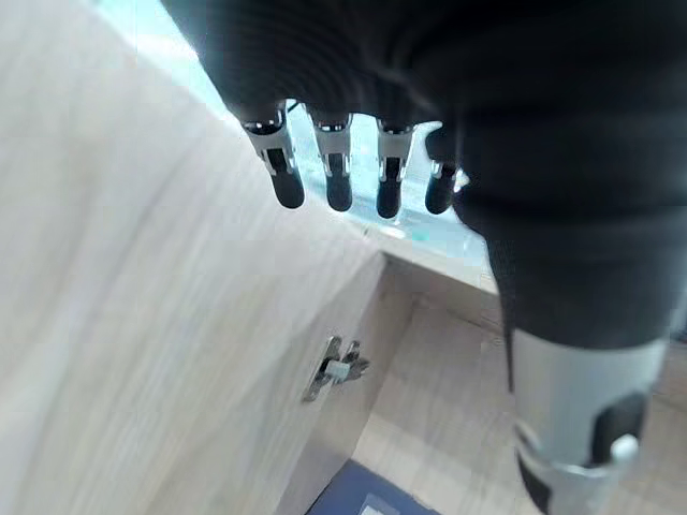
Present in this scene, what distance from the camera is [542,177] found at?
5.4 cm

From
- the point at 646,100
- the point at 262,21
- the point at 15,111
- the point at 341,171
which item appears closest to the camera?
the point at 646,100

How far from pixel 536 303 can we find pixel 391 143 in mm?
112

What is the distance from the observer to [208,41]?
0.075m

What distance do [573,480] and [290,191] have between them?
0.143m

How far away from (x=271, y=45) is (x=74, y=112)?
10.8 cm

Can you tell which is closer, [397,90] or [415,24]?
[415,24]

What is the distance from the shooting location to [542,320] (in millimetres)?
66

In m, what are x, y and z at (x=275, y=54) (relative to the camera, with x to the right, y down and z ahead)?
(-0.017, -0.050, 0.075)

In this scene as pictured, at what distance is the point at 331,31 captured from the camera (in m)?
0.067

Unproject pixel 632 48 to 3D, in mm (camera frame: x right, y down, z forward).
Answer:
(35, -29, 42)

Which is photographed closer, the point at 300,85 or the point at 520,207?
the point at 520,207

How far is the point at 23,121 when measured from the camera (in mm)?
119

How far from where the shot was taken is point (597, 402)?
0.066 meters

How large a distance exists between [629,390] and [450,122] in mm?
61

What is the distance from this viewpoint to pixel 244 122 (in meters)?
0.114

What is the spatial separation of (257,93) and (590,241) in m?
0.083

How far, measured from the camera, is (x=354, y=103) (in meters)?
0.087

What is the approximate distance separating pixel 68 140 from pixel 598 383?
185 mm

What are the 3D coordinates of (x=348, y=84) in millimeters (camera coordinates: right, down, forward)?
(-1, -46, 81)

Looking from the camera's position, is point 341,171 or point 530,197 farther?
point 341,171

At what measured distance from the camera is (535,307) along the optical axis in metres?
0.066

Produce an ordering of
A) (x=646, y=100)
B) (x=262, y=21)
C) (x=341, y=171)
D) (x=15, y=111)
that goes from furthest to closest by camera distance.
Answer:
(x=341, y=171) → (x=15, y=111) → (x=262, y=21) → (x=646, y=100)
